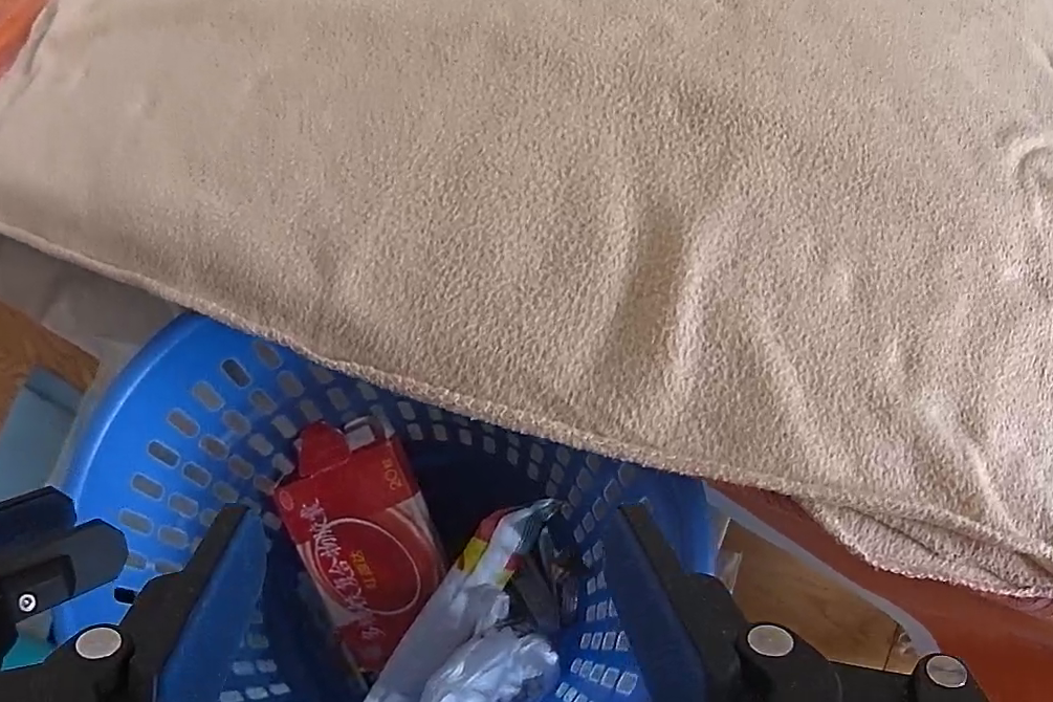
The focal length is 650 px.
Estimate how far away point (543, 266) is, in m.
0.18
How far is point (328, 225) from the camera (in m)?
0.19
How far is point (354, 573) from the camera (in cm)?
36.3
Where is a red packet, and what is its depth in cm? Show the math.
Location: (351, 508)
Opposite edges: (306, 566), (426, 508)
Size in the image = √((426 - 306)² + (566 - 508)²) = 133 px
Actual size ≈ 7.9 cm
Depth = focal length · actual size / size in the image = 650 · 7.9 / 133 = 38.6 cm
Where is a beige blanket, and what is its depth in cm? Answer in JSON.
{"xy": [805, 191], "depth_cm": 17.9}
